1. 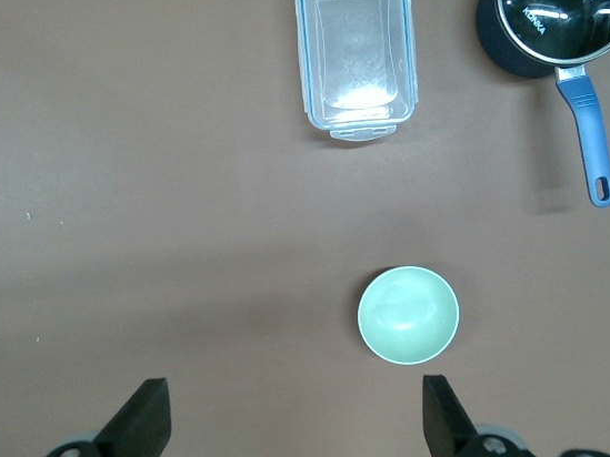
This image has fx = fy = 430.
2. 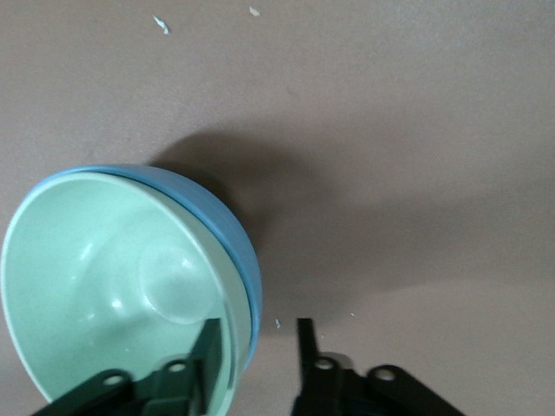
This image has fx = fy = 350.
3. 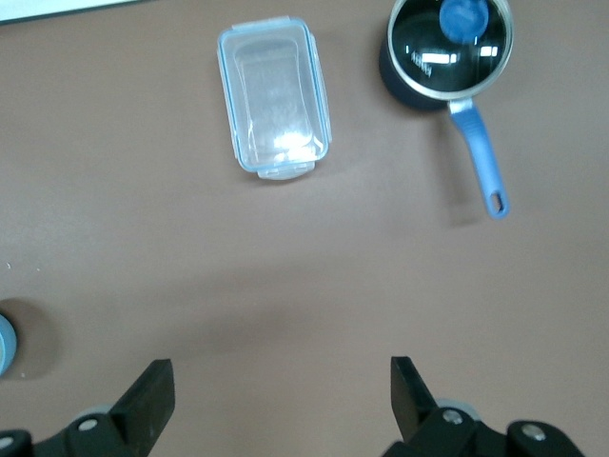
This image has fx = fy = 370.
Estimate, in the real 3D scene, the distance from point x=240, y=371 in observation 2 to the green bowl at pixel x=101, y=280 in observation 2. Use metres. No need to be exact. 0.10 m.
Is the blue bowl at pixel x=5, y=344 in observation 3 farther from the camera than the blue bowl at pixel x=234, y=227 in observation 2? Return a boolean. True
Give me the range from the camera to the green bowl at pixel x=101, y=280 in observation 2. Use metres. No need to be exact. 0.20 m.
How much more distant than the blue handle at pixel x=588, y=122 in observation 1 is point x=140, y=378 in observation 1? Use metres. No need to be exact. 0.14 m.
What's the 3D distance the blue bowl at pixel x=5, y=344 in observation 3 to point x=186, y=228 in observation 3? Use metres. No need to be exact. 0.32 m.
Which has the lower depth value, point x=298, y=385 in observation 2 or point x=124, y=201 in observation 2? Point x=124, y=201 in observation 2.
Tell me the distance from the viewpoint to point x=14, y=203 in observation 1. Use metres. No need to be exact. 0.63 m.
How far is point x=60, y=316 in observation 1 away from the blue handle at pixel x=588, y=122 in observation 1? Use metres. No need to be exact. 0.76 m.
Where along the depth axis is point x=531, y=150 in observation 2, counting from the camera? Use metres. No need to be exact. 0.15 m.
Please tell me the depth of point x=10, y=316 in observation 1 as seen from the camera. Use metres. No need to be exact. 0.65 m.
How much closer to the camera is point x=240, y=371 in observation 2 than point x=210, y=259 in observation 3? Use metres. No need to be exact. 0.45 m.
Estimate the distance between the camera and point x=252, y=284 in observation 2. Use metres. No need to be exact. 0.15 m.
